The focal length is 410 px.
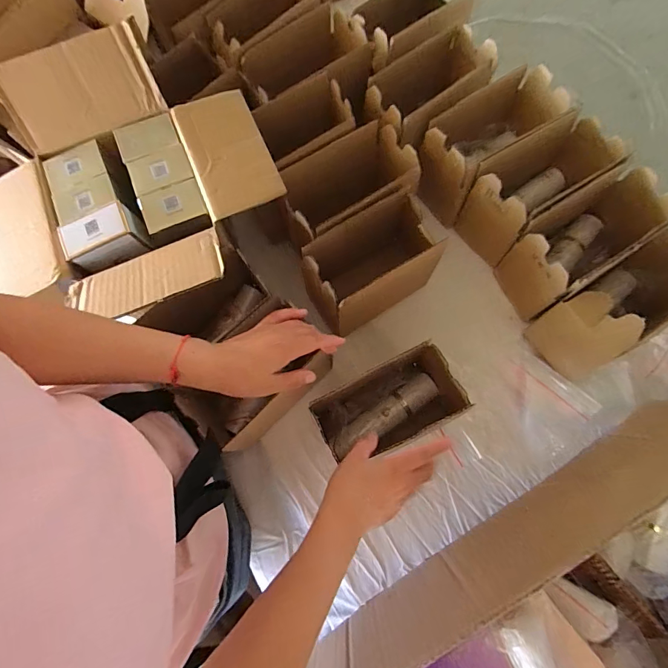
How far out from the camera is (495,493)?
60.4 cm

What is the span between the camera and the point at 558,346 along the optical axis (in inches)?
23.33

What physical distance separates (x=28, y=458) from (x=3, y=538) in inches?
1.59

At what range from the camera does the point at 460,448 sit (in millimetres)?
622

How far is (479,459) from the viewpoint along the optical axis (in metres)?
0.615

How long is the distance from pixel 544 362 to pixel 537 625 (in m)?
0.350

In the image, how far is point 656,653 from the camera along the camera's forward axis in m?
0.508

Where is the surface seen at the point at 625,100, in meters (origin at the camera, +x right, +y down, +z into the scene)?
(1.050, -0.843, 1.471)

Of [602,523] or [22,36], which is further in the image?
[22,36]

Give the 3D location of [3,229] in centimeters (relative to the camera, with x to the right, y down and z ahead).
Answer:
(-44.1, -13.9, 54.4)

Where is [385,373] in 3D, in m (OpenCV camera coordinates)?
(0.073, 0.056, 0.584)

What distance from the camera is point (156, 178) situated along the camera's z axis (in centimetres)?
52.8

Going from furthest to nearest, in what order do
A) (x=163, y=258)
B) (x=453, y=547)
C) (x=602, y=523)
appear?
1. (x=453, y=547)
2. (x=163, y=258)
3. (x=602, y=523)

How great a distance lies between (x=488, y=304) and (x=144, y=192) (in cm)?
54.4

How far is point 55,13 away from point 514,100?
2.366 feet

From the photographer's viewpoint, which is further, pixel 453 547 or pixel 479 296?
pixel 479 296

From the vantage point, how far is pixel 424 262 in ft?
1.776

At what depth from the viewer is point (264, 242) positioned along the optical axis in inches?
27.58

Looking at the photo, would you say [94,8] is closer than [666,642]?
No

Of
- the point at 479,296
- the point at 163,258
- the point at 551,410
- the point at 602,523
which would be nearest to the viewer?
the point at 602,523

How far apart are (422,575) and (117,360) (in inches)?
17.29

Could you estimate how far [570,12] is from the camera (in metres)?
1.635

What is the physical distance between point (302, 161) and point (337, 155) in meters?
0.056
